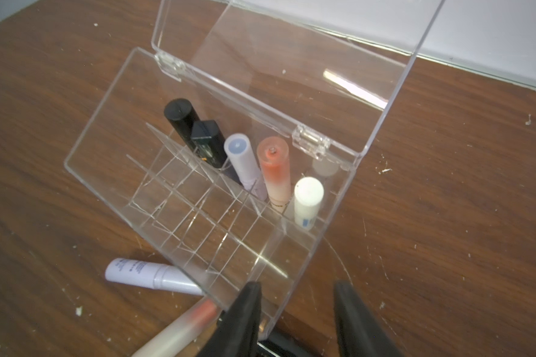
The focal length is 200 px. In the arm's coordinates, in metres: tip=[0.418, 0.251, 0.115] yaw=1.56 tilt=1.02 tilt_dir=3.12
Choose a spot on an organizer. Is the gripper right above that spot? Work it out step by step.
Organizer: pixel (271, 74)
Where the gripper would land: (287, 299)
Error right in the picture ≈ -0.025 m
Error up in the picture ≈ 0.271 m
Picture right, in the arm's axes = (cos(yaw), sin(yaw)) = (cos(1.56), sin(1.56)) = (0.011, 1.000)
Picture up, in the arm's axes = (-sin(yaw), cos(yaw)) = (-1.000, 0.011)
Move = error right * picture right + error up * picture up = -0.025 * (0.011, 1.000) + 0.271 * (-1.000, 0.011) = (-0.271, -0.022) m
Target = tip + move = (0.418, 0.251) + (-0.271, -0.022) = (0.147, 0.229) m
Length of the move = sqrt((-0.271)^2 + (-0.022)^2) = 0.272 m
Lined up (within 0.02 m)? 0.272 >= 0.02, so no
